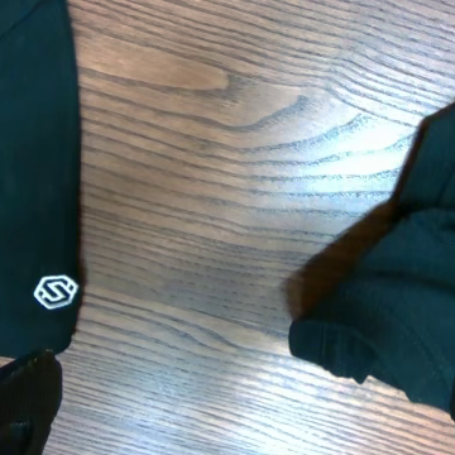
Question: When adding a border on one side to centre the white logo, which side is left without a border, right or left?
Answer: Right

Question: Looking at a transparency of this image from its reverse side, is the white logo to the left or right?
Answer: Right

